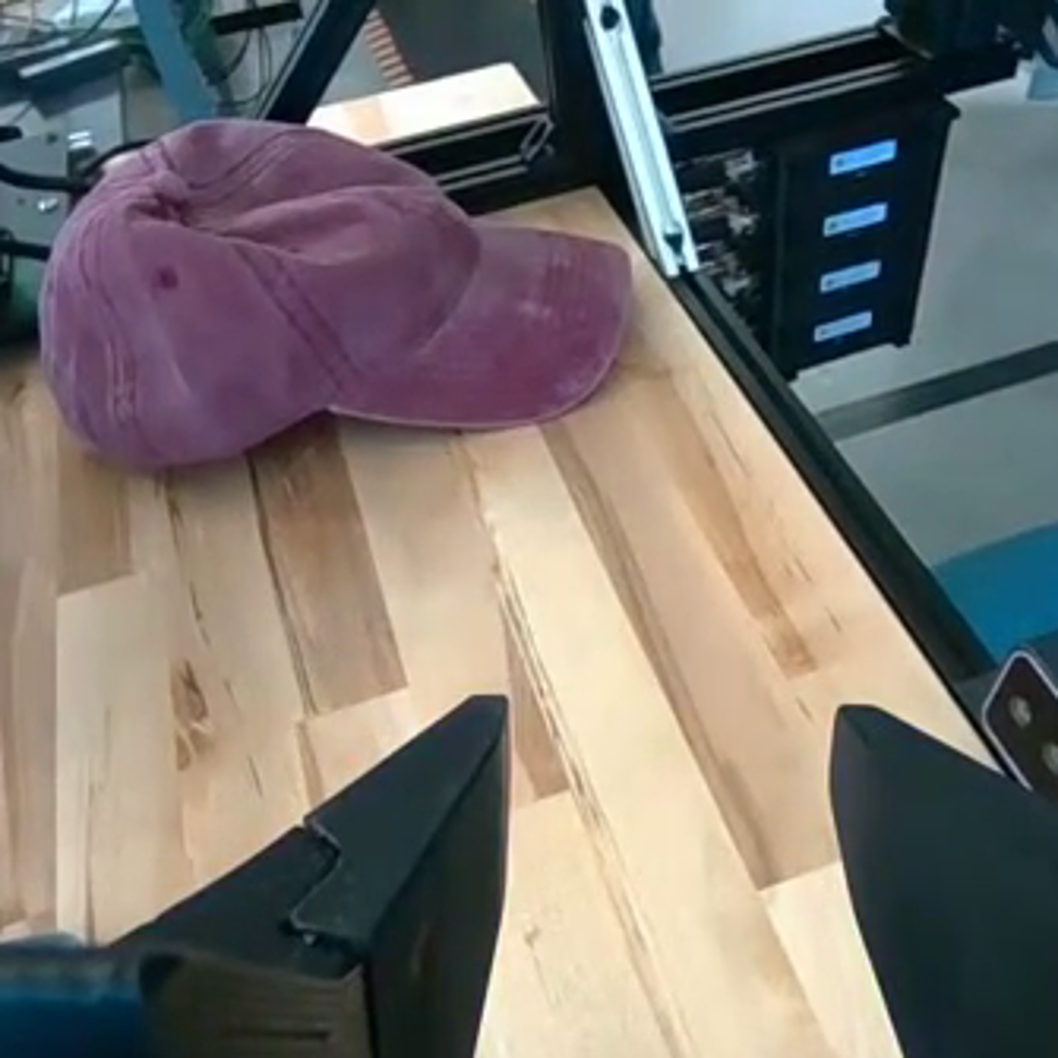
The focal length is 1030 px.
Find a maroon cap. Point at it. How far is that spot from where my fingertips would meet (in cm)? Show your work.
Where the fingertips would meet: at (695, 755), depth ≈ 11.0 cm
Maroon cap: at (326, 285), depth ≈ 43.9 cm
Ahead = object depth - fingertip depth = 43.9 - 11.0 = 32.9 cm
Right of the fingertips ≈ -12.8 cm
Down from the fingertips ≈ -14.4 cm
Distance = sqrt(ahead^2 + right^2 + down^2) = sqrt(32.9^2 + (-12.8)^2 + (-14.4)^2) = 38.1 cm
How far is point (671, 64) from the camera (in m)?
0.651
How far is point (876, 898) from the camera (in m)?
0.095
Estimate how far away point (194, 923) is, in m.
0.061
